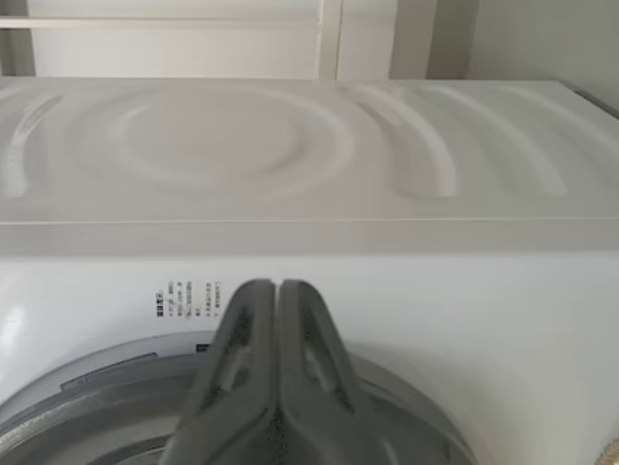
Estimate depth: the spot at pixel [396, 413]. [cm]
Roughly 49.0 cm.
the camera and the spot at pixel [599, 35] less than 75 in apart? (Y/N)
Y
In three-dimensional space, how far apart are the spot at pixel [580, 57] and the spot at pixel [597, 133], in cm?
They're about 23.5 cm apart.
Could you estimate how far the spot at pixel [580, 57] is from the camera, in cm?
Roughly 84.8 cm from the viewpoint.
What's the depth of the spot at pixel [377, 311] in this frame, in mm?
I'd estimate 498 mm.
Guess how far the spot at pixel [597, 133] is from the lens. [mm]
Approximately 653 mm.
